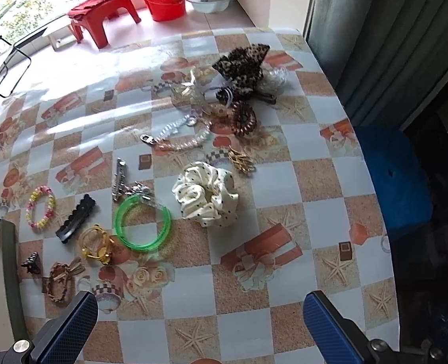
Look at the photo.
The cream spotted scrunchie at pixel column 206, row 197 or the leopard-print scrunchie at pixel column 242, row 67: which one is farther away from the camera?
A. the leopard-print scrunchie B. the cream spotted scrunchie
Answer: A
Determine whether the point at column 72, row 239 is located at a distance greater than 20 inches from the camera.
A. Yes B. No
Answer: B
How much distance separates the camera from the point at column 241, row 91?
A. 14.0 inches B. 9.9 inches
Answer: A
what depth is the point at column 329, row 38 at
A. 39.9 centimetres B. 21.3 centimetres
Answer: A
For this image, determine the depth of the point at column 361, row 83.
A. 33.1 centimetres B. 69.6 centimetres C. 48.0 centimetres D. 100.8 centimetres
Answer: C
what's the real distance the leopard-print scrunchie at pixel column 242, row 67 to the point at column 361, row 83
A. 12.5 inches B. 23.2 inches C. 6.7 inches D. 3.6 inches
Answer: A
